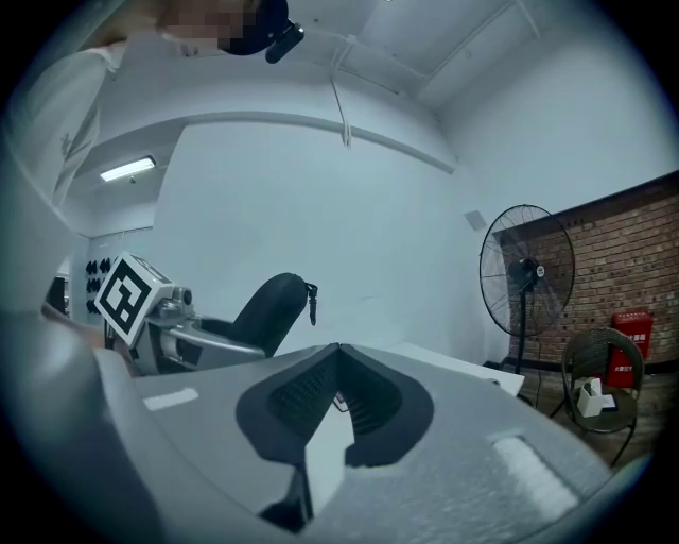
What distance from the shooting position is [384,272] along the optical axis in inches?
32.15

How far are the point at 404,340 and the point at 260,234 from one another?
2.936 ft

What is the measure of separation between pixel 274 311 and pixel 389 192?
0.998 metres

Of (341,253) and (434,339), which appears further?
(434,339)

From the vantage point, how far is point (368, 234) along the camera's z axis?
816 millimetres

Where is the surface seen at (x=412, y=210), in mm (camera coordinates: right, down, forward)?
(480, -382, 963)

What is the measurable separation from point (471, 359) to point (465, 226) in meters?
1.164

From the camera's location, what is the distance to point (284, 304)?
167mm

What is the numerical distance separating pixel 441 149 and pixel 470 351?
1.868 meters

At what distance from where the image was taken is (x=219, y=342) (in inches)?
4.66

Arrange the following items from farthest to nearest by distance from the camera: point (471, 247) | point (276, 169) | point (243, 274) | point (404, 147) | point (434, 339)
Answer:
point (471, 247)
point (404, 147)
point (434, 339)
point (276, 169)
point (243, 274)

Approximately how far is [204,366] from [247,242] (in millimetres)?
599

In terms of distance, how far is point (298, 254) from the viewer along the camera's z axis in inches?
26.76

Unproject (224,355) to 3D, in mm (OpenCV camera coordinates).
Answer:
(-105, 79, 119)

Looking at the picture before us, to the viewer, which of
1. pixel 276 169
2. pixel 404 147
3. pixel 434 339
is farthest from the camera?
pixel 404 147

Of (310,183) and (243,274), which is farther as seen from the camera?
(310,183)

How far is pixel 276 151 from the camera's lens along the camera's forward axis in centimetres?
70.6

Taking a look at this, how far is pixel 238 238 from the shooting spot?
23.65 inches

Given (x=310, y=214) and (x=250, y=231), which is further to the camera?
(x=310, y=214)

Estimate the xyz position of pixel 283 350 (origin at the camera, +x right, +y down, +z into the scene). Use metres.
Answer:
(-0.226, 0.332, 0.599)

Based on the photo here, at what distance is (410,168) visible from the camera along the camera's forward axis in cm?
104.3

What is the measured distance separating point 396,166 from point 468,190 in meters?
0.841

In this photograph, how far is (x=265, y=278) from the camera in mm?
620
